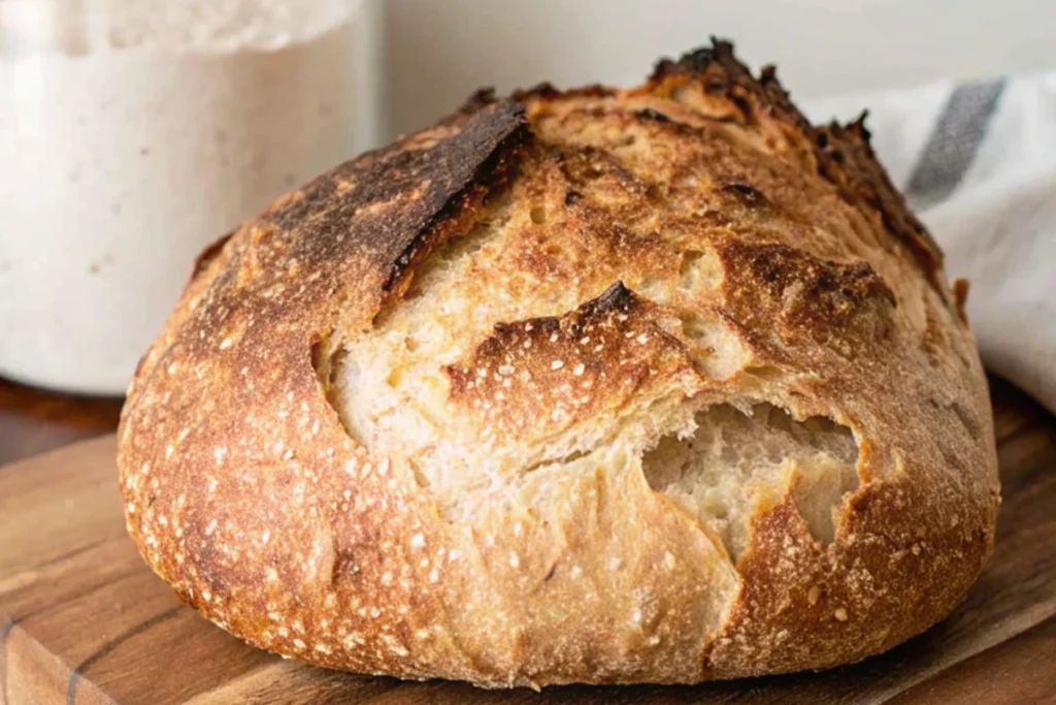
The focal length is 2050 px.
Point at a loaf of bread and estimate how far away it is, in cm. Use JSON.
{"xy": [575, 397], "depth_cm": 49.3}
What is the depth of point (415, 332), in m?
0.519
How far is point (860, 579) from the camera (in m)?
0.496
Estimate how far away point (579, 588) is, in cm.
48.8
